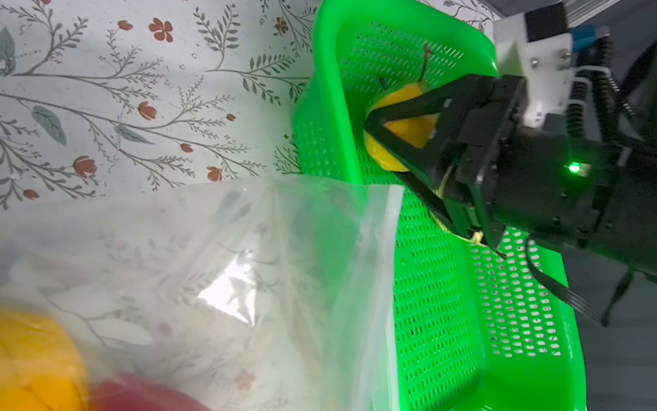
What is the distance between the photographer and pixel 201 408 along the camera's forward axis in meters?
0.202

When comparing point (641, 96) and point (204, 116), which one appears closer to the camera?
point (641, 96)

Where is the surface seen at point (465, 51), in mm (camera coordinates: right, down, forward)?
(132, -135, 372)

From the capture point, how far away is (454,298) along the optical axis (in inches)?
16.12

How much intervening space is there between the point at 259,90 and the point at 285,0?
9.7 centimetres

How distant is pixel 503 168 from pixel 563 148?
0.032 m

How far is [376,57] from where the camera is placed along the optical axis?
0.339m

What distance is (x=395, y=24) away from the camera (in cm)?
31.1

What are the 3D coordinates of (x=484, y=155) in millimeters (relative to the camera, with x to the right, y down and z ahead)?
(84, -25, 205)

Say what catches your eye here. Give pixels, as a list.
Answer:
- zip-top bag [220,269]
- zipper [377,288]

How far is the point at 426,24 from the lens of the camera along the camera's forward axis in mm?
326

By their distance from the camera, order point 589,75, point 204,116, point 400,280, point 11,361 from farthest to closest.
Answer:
1. point 400,280
2. point 204,116
3. point 589,75
4. point 11,361

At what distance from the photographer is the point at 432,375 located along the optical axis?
36.0 cm

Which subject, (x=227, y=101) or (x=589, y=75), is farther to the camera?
(x=227, y=101)

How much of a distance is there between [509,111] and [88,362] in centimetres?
25.3

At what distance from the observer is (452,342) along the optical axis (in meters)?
0.391

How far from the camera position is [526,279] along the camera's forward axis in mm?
386

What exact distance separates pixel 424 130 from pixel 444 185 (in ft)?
0.155
